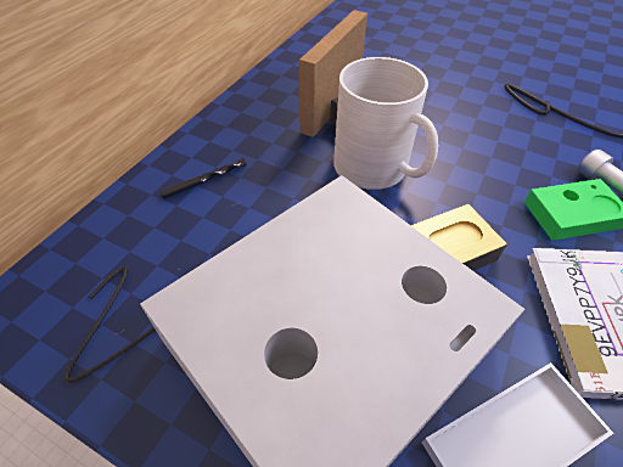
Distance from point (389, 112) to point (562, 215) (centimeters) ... 20.6
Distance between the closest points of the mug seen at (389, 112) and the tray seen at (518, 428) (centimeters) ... 20.4
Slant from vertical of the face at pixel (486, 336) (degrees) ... 90
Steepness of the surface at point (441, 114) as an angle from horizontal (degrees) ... 0
